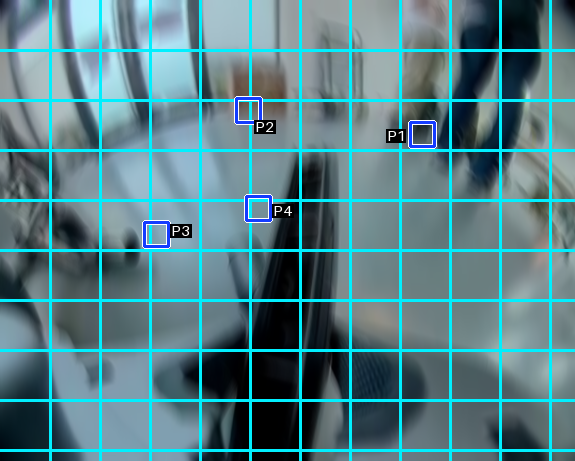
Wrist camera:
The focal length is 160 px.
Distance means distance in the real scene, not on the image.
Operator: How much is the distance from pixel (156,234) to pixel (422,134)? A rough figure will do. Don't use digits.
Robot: two hundred one centimetres
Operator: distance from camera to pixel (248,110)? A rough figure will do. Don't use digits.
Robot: one hundred fifty-six centimetres
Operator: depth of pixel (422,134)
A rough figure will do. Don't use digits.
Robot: one hundred eighteen centimetres
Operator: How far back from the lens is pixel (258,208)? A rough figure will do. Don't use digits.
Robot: twenty-six centimetres
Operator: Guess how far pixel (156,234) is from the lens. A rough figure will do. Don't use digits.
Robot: twenty-two centimetres
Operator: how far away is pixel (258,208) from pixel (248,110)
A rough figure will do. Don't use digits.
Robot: one hundred eighty-six centimetres
